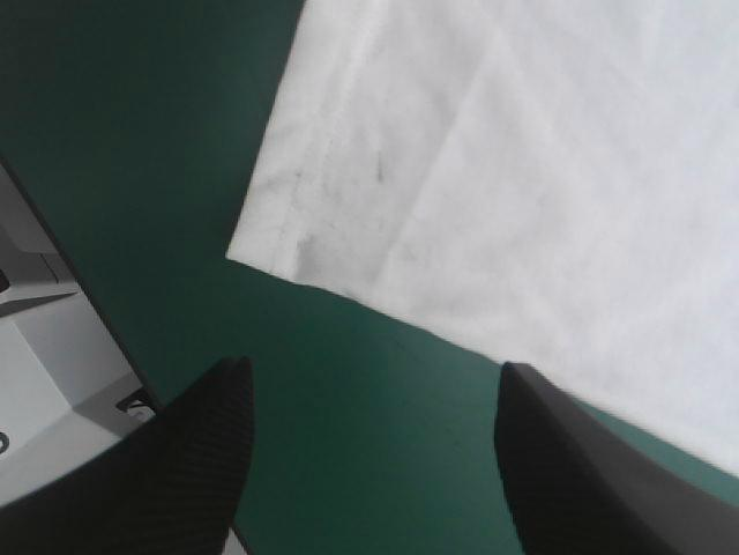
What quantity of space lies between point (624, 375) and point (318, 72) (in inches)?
5.60

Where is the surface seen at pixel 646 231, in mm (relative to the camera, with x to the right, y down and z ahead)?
(88, -6, 182)

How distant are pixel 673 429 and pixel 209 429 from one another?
17.3 cm

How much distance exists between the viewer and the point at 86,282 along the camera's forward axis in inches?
7.75

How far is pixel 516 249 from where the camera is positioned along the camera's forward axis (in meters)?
0.186

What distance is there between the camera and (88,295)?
0.650 feet

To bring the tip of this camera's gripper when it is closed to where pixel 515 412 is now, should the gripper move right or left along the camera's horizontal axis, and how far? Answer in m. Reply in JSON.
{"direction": "right", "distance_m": 0.026}

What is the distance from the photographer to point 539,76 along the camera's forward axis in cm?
17.2

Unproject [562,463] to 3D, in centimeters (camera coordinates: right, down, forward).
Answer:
(2.9, 3.2, 8.6)

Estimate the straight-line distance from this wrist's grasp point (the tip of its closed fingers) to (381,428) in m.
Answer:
0.090

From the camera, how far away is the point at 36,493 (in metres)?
0.072

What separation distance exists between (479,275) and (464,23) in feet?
0.257

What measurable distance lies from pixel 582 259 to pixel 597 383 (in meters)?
0.045

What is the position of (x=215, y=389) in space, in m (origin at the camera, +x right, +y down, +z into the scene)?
(-0.027, 0.025, 0.102)

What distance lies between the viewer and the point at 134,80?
0.586 ft

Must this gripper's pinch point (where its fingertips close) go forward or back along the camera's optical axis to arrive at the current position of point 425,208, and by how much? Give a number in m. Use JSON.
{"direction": "forward", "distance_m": 0.062}

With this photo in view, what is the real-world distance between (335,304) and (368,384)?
0.032m

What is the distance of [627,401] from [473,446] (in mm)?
55

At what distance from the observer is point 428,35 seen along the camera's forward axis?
17.1cm

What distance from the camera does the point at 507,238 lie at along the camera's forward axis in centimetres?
18.5

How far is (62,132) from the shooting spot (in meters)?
0.183

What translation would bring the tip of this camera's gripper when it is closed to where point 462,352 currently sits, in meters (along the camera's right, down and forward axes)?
(0.031, 0.003, 0.074)
